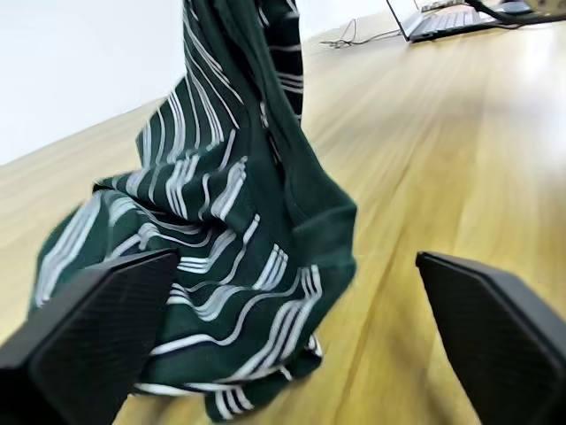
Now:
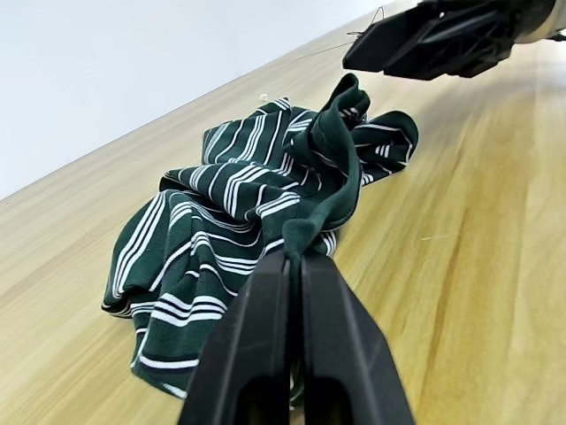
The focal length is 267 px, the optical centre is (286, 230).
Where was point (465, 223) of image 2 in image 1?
[401, 241]
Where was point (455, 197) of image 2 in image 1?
[395, 213]
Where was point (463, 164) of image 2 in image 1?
[407, 180]
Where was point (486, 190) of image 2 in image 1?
[425, 208]
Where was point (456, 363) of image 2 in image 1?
[371, 395]
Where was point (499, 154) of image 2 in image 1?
[441, 172]
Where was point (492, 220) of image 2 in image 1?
[426, 239]
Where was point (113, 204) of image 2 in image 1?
[51, 204]
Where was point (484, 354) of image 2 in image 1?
[399, 385]
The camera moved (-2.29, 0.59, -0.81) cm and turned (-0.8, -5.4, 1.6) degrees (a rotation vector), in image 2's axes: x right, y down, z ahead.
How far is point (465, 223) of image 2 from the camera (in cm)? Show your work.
In image 1: (401, 241)
Lens distortion: small
Without the rotation = (401, 241) rotated by (0.8, 5.4, -1.6) degrees = (432, 234)
Disparity in x = 432 - 465 = -33 px
Pixels from centre = 432 - 286 = 146 px
Depth = (focal length * move right - pixels from centre * move ahead) / disparity = (267 * (-2.29) - 146 * (-0.81)) / (-33) = (-611.43 - (-118.26)) / (-33) = -493.17 / (-33) = 14.9 cm
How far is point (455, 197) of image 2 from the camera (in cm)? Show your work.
In image 1: (395, 213)
Lens distortion: small
Without the rotation = (395, 213) rotated by (0.8, 5.4, -1.6) degrees = (425, 205)
Disparity in x = 425 - 455 = -30 px
Pixels from centre = 425 - 286 = 139 px
Depth = (focal length * move right - pixels from centre * move ahead) / disparity = (267 * (-2.29) - 139 * (-0.81)) / (-30) = (-611.43 - (-112.59)) / (-30) = -498.84 / (-30) = 16.6 cm
